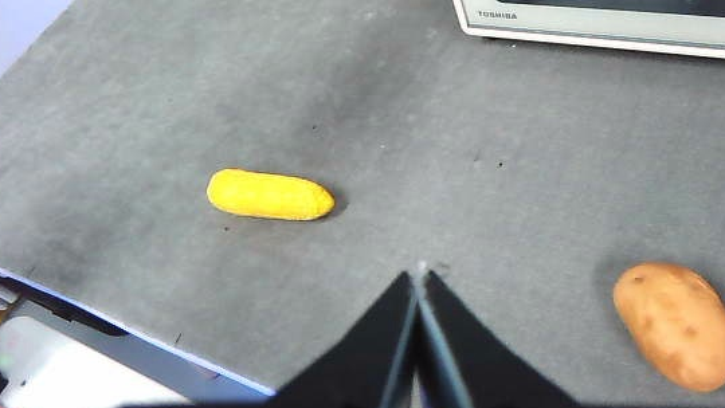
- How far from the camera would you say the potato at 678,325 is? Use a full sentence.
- The potato at 678,325 lies at roughly 38.2 cm from the camera.
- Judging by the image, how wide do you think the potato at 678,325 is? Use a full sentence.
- The potato at 678,325 is approximately 6.1 cm in width.
